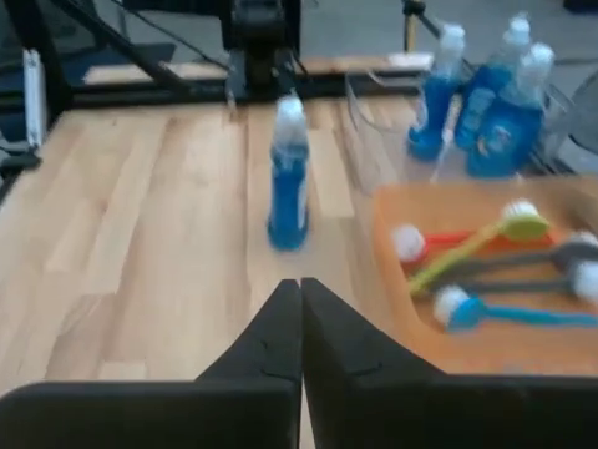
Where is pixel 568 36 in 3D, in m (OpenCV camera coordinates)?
(1.999, -1.398, 3.215)

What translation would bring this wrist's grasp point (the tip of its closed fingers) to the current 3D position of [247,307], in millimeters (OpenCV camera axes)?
(-54, 65, 302)

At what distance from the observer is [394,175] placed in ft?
1.89

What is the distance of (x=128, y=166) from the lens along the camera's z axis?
576mm

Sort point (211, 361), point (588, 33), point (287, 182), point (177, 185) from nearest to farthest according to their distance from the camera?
point (211, 361) < point (287, 182) < point (177, 185) < point (588, 33)

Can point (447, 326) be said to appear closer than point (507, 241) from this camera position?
Yes

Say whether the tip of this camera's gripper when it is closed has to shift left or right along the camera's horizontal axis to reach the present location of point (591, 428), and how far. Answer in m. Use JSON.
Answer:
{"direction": "right", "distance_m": 0.026}

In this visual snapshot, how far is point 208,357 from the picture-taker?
1.211ft

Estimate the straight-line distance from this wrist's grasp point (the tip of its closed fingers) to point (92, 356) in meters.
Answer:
0.34

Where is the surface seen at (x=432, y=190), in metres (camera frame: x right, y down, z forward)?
(0.146, -0.038, 0.462)

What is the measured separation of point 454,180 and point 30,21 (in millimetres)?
673

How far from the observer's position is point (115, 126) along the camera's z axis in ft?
2.15

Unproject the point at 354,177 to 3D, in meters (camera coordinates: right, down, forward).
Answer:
(0.075, -0.064, 0.569)

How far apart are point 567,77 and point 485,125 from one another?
108.12 inches

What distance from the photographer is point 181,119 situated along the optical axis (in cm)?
67.7

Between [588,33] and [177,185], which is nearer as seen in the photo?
[177,185]

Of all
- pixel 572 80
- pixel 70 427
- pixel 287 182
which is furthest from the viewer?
pixel 572 80

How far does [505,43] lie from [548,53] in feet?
0.27

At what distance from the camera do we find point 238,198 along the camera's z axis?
532 mm

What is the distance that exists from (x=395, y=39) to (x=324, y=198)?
9.717 feet

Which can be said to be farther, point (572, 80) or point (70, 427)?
point (572, 80)

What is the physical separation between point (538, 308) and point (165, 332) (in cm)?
36.3

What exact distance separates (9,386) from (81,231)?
0.20m

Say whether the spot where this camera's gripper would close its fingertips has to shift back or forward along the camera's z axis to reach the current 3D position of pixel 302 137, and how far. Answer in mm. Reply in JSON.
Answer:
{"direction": "forward", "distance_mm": 274}

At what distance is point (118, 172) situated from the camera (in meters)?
0.57

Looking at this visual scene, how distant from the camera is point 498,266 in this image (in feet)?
1.44

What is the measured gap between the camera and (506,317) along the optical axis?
396 mm
